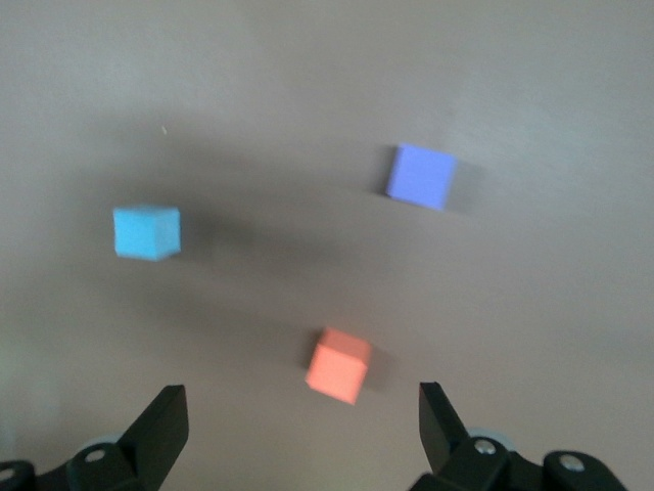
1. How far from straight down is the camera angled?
17 deg
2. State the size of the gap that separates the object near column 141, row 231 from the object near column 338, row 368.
23 cm
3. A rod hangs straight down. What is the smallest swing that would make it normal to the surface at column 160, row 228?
87 deg
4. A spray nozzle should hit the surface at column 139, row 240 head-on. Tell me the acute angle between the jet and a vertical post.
4 deg
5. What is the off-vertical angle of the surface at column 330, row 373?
88 deg
